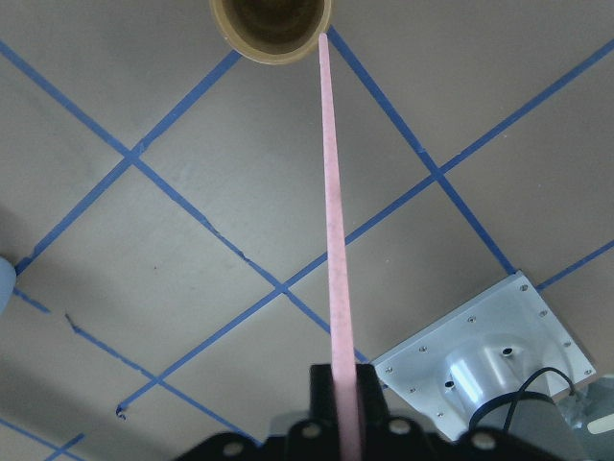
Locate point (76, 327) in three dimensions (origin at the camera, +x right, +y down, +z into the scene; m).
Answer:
(-0.312, 0.131, 0.584)

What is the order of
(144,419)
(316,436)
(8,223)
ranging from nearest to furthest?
(316,436)
(8,223)
(144,419)

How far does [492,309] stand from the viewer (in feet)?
1.986

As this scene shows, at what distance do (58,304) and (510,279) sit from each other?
58.9 centimetres

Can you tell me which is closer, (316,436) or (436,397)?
(316,436)

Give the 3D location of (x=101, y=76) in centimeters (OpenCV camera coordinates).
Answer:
(-20.5, -14.6, 42.8)

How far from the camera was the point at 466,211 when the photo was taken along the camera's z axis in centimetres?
53.7

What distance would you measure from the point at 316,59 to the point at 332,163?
25.9cm

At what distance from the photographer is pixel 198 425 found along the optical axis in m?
0.704

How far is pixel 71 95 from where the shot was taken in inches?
17.14

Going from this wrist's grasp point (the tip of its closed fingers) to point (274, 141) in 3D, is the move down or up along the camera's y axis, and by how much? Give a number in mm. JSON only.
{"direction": "up", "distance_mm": 152}

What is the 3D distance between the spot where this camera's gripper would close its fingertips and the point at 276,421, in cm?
59.8

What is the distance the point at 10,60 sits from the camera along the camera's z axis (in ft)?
1.362

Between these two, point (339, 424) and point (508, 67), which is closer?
point (339, 424)

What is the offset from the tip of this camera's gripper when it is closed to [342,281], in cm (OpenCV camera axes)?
(0.0, -3.9, 1.1)

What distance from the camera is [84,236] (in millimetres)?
517

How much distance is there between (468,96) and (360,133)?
11.9 centimetres

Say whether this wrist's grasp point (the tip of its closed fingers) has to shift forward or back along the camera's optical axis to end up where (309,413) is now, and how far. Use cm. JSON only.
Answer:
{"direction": "back", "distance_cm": 3.1}

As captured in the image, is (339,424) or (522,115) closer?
(339,424)

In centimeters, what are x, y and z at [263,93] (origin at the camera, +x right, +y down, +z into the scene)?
(-5.0, -13.5, 44.8)

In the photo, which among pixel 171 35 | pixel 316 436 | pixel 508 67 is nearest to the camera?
pixel 316 436

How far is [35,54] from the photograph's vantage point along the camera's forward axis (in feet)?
1.358

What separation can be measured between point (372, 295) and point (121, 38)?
41.3 cm

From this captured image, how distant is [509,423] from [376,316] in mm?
205

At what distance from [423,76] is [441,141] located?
0.076m

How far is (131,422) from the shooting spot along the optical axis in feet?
2.260

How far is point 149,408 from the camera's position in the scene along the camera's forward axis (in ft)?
2.218
